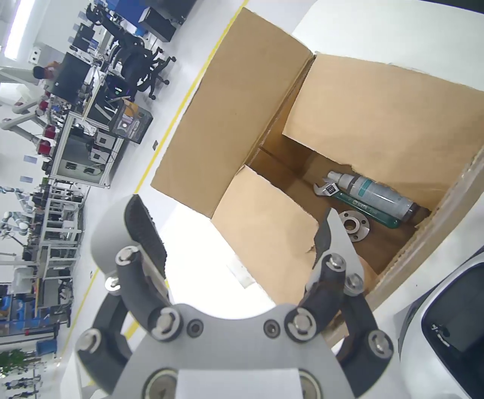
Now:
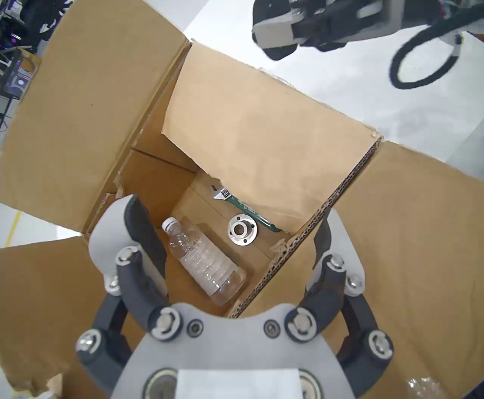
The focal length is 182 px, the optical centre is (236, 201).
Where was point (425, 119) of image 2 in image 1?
out of view
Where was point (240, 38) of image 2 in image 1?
hidden
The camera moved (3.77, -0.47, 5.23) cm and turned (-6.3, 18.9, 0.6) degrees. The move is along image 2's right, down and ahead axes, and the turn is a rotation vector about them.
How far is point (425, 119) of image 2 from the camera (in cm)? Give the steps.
In image 1: out of view, so can't triangulate
Estimated depth ≈ 25.0 cm
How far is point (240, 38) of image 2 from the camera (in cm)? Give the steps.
In image 1: hidden, so can't triangulate
Estimated depth ≈ 37.1 cm
